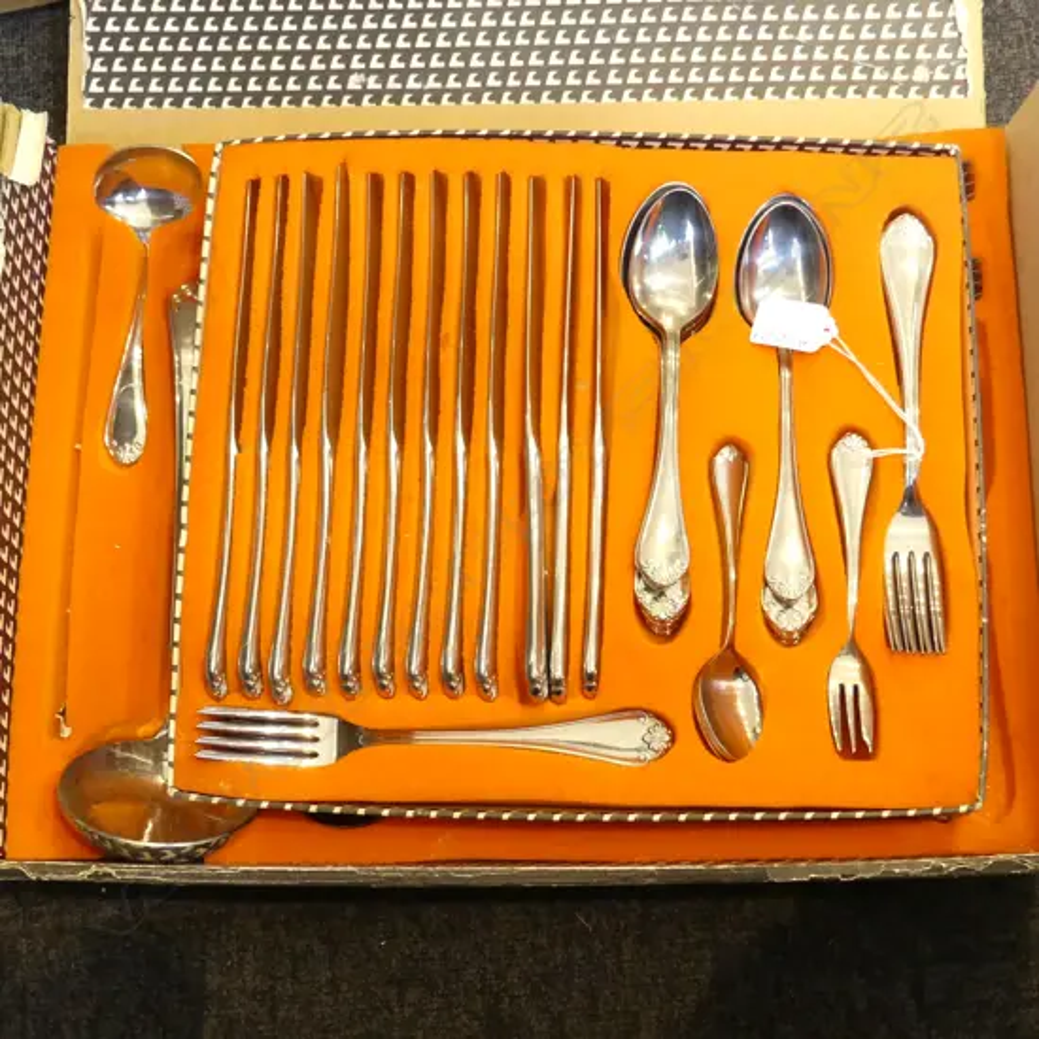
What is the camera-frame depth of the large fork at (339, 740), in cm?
83.3
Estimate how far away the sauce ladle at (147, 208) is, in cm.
92.9
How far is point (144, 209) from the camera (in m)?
0.911
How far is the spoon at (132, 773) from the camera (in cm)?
89.1
